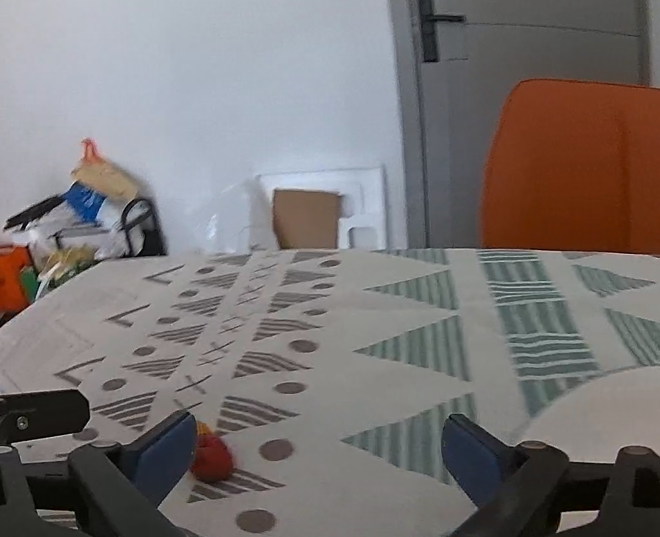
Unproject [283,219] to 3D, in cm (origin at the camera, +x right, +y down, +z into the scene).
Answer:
(-16.6, -17.7, 172.6)

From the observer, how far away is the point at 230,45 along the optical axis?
5.095 ft

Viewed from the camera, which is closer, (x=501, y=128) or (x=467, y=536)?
(x=467, y=536)

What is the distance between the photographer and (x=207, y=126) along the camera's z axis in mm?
1695

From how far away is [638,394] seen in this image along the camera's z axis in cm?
19.8

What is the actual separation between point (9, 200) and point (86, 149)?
65.0 cm

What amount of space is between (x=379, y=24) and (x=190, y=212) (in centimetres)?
92.7

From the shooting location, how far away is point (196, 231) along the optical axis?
5.479 feet

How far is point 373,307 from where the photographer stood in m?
0.364

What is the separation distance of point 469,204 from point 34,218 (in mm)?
1744

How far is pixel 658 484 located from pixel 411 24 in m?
1.585

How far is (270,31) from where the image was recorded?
1.509 metres

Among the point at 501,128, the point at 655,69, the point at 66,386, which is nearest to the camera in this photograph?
the point at 66,386

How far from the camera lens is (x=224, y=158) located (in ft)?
5.686

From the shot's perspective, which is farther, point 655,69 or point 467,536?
point 655,69

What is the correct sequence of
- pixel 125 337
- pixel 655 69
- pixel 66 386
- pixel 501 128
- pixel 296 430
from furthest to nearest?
pixel 655 69 > pixel 501 128 > pixel 125 337 > pixel 66 386 > pixel 296 430

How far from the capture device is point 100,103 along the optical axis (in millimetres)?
1728

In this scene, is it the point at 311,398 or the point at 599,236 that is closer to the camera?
the point at 311,398

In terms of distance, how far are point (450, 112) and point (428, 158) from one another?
178 millimetres

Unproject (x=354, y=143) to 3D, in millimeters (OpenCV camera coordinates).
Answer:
(85, -430, 1617)

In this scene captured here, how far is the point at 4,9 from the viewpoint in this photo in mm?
1595

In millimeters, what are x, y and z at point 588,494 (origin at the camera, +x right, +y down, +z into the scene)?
(51, 43, 77)

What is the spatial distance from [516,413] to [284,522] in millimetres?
137
